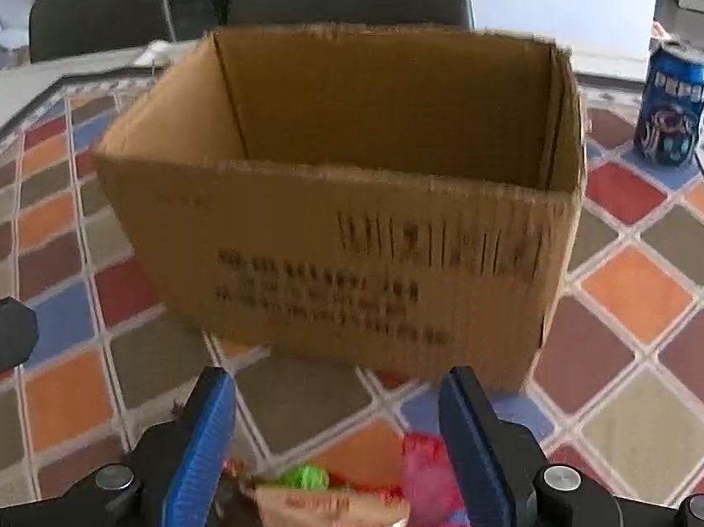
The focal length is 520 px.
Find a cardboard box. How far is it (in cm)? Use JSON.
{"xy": [354, 195], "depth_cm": 20.1}
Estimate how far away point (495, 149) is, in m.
0.325
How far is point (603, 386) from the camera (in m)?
0.268
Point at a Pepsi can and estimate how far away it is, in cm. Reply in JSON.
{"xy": [680, 81], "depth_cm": 33.7}
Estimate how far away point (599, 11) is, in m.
1.190
